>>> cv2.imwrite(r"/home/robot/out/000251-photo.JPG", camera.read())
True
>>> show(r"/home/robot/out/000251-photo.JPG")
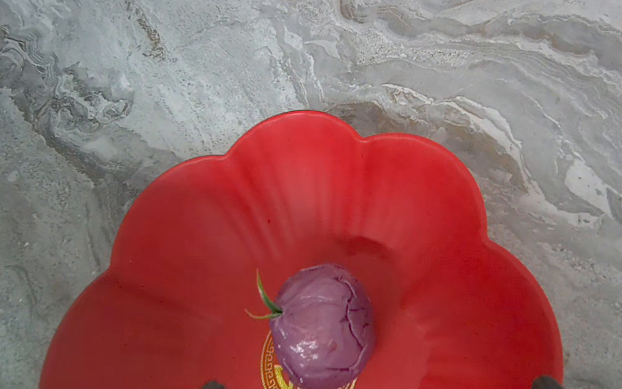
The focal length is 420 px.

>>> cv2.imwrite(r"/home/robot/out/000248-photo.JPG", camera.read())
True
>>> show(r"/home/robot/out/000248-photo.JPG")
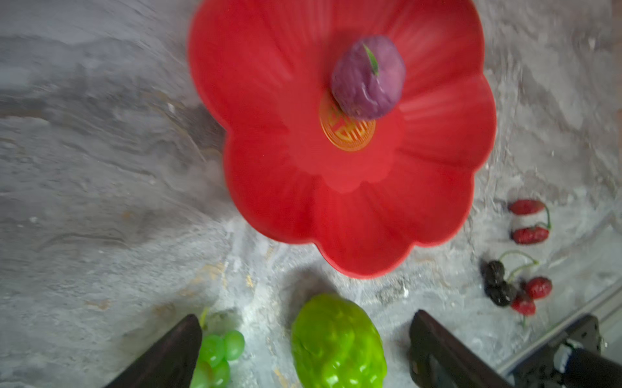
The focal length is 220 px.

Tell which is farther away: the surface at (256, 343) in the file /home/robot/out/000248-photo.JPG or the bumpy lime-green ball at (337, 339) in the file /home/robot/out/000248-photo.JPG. surface at (256, 343) in the file /home/robot/out/000248-photo.JPG
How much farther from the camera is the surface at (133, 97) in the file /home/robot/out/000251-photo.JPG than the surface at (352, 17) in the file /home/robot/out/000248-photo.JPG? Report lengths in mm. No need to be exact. 192
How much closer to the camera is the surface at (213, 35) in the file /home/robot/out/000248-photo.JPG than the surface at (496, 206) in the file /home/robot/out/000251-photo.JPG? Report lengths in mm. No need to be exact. 117
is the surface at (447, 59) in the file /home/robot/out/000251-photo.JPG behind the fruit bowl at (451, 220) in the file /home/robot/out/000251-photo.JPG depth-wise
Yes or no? Yes.
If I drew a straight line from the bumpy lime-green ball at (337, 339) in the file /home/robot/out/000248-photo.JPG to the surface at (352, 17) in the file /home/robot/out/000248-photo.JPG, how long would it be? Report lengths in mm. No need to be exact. 250
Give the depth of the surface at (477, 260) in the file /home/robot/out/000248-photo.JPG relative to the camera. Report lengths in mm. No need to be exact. 275
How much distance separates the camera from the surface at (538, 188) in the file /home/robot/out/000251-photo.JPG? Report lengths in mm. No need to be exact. 244
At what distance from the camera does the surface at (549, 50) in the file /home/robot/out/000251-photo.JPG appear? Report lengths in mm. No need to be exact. 278
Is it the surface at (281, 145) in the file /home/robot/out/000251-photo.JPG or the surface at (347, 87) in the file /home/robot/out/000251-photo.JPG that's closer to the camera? surface at (281, 145) in the file /home/robot/out/000251-photo.JPG
